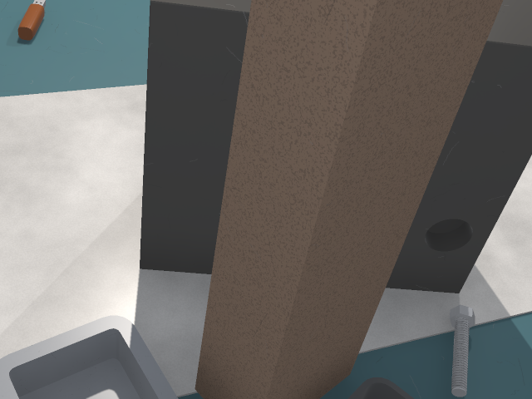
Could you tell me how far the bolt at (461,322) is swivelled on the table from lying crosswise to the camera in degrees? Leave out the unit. 76
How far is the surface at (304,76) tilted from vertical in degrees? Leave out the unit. 0
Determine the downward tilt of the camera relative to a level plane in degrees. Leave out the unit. 43
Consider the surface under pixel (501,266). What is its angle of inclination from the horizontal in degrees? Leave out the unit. 0
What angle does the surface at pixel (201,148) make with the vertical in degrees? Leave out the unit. 0
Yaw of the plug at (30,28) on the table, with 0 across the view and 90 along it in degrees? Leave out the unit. 89
